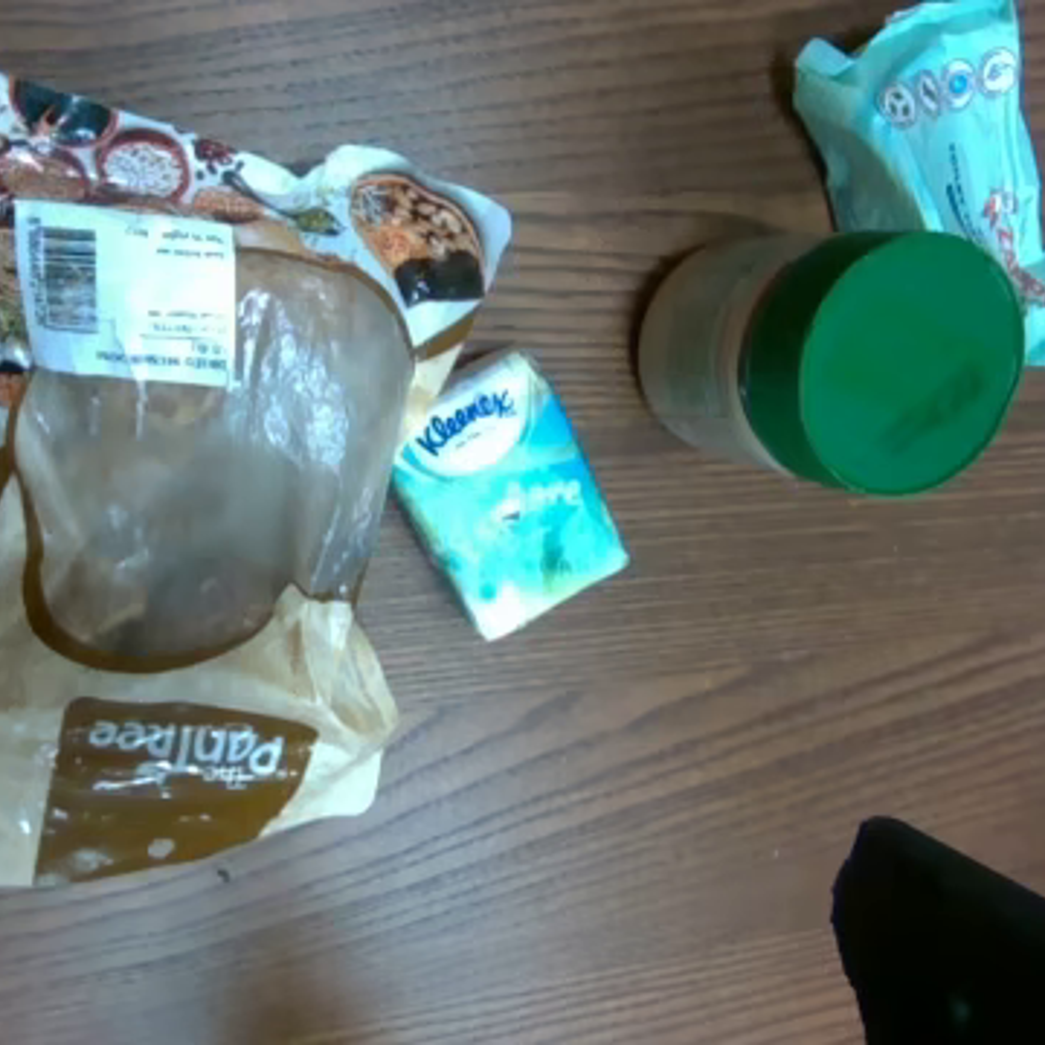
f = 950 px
### State which way the green-lidded jar must move sideways for it to be horizontally centred in the photo.
left

### What is the camera-frame offset (left/right, up/down, forward/back) of the teal snack packet at pixel (907, 105) relative to the green-lidded jar at pixel (828, 346)?
48 mm right, 82 mm up, 51 mm forward

### Would a 100 mm gap between the fingers be wide enough for the green-lidded jar?
yep

### in the picture, is the brown snack bag at pixel (201, 306) down or up relative to the teal tissue pack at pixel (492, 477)?
up

### Given a 30 mm finger opening, is the teal tissue pack narrow enough?
nope

### hey, in this photo is the green-lidded jar on the left or right side of the teal tissue pack?
right

### Keeping the green-lidded jar where it is, which way must the brown snack bag at pixel (201, 306) be moved to reach it, right or left?
right

